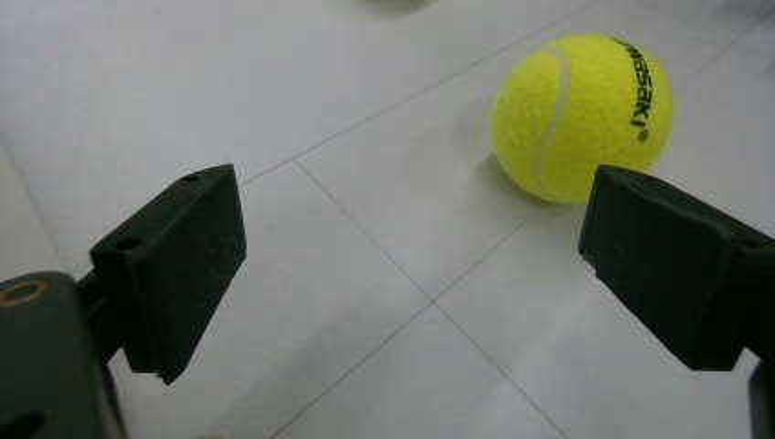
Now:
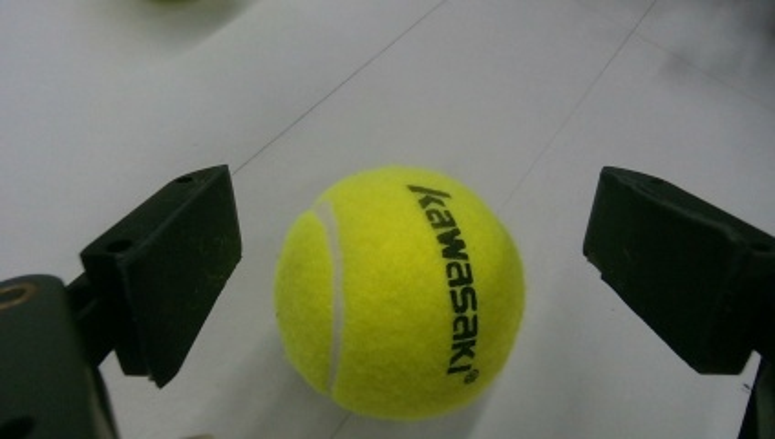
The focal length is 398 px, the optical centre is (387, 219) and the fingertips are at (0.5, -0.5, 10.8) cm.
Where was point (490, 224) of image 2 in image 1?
[663, 77]
